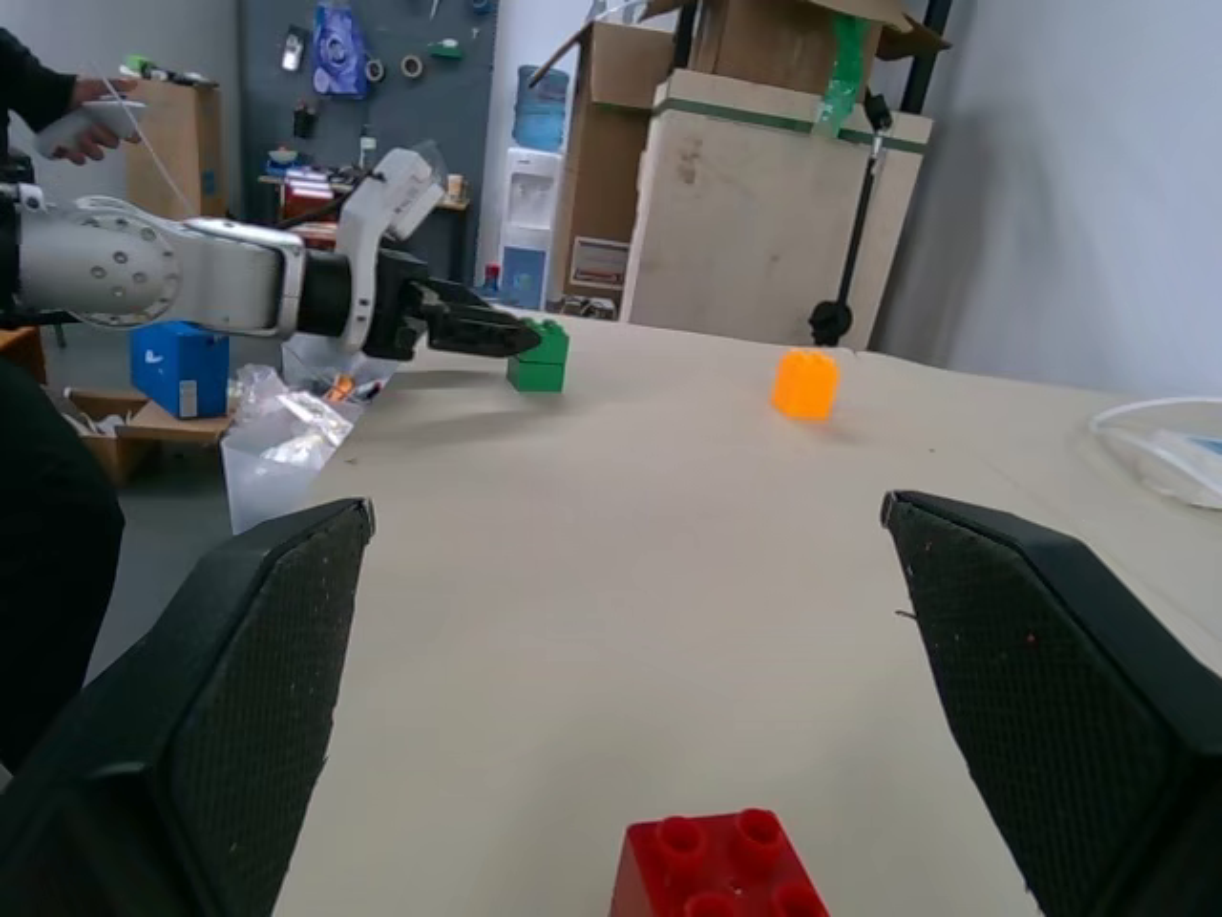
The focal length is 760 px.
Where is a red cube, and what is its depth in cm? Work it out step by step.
Pixel: (724, 864)
Opposite edges: (619, 862), (800, 862)
Span in pixels = 800 - 619 = 181 px
True span ≈ 3.4 cm
Depth = focal length * true span / span in pixels = 760 * 3.4 / 181 = 14.3 cm
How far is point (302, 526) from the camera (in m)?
0.085
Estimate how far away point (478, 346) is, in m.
0.463
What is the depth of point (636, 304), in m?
1.303
